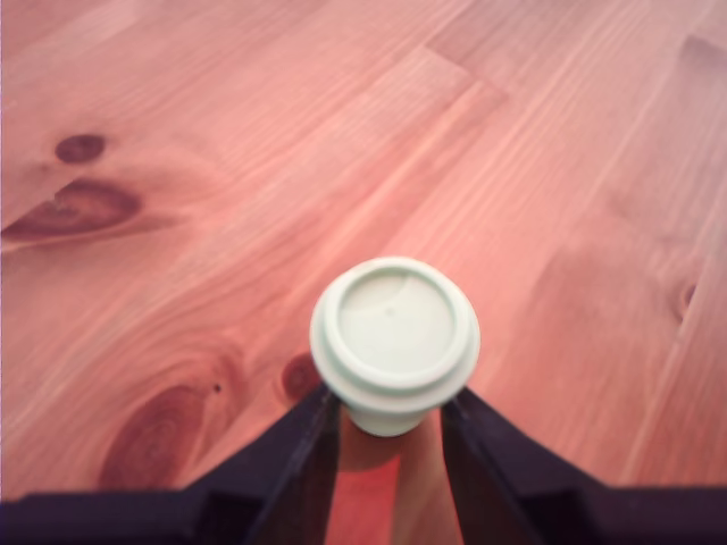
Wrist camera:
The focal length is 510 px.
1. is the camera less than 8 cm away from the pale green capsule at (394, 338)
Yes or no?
No.
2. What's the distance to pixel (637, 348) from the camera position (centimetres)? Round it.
Close to 16 cm.
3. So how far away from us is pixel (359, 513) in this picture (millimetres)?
About 127 mm from the camera.
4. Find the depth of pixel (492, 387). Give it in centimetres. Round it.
Its depth is about 15 cm.
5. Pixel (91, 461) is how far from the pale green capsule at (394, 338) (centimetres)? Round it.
Estimated: 8 cm.
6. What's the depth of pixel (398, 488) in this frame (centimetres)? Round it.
13 cm.
